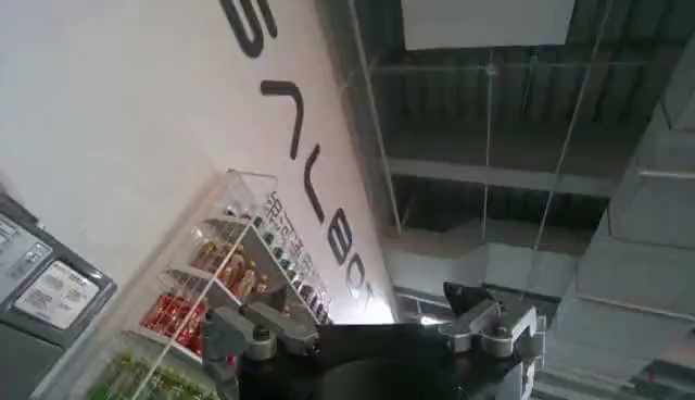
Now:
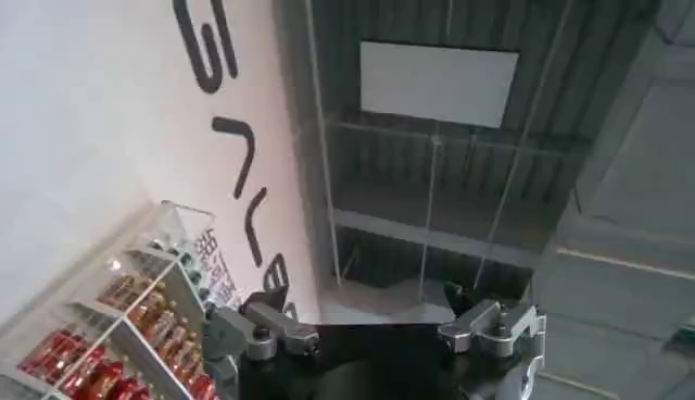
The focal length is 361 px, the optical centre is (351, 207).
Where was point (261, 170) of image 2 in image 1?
[311, 128]
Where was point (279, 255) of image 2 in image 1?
[340, 210]
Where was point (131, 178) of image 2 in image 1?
[198, 152]
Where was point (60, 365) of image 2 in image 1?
[173, 321]
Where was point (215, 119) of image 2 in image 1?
[262, 83]
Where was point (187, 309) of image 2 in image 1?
[265, 267]
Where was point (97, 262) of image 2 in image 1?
[183, 232]
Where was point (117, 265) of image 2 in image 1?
[200, 233]
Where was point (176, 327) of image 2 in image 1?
[258, 284]
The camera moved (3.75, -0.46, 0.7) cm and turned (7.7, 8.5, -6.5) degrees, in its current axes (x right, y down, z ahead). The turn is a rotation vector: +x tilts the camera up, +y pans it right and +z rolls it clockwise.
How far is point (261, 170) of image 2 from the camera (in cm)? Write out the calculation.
Match in image 1: (311, 128)
Lens distortion: small
Without the rotation = (311, 128) rotated by (-7.7, -8.5, 6.5) degrees = (264, 169)
Disparity in x = 264 - 261 = 3 px, too small to triangulate
Depth ~ 308.6 cm
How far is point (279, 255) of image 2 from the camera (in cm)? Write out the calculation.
Match in image 1: (340, 210)
Lens distortion: small
Without the rotation = (340, 210) rotated by (-7.7, -8.5, 6.5) degrees = (282, 255)
Disparity in x = 282 - 279 = 3 px, too small to triangulate
Depth ~ 389.3 cm
